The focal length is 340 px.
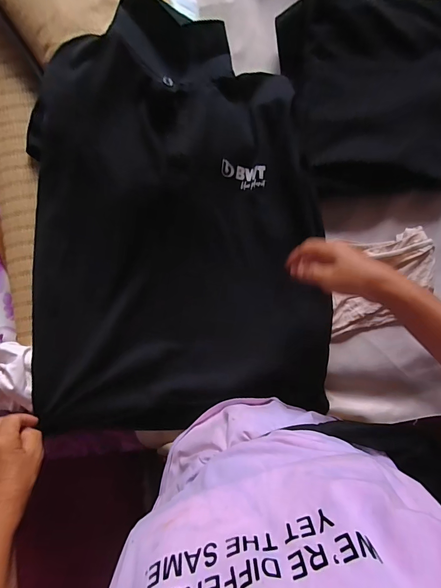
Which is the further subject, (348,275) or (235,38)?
(235,38)

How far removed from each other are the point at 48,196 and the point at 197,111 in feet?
0.774

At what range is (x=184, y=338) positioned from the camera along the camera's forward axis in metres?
0.532

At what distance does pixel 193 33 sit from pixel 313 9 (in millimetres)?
175

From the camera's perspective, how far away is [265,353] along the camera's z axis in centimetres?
51.8

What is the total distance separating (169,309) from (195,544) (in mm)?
358

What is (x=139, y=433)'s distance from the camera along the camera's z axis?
53.9 centimetres

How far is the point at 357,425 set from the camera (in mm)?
370

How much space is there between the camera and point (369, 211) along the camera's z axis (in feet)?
1.733

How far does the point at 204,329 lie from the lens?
53.2cm

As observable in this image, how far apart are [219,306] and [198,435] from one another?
195 mm

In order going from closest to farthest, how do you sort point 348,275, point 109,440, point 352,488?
point 352,488 → point 348,275 → point 109,440

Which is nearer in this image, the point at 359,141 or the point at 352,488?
the point at 352,488

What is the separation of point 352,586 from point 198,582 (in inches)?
3.42

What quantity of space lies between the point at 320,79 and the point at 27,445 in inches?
25.13

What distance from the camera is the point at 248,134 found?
53.8cm

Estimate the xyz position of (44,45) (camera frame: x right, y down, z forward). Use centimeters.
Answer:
(-23.1, -32.4, 52.5)

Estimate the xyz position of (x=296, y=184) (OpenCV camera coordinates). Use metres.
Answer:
(0.111, -0.151, 0.502)

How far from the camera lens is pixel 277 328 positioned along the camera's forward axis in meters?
0.518

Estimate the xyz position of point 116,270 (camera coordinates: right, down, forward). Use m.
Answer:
(-0.147, -0.029, 0.512)

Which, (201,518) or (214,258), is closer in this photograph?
(201,518)

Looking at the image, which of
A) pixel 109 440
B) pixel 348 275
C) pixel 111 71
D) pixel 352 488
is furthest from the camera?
pixel 109 440

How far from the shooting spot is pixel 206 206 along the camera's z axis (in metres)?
0.520
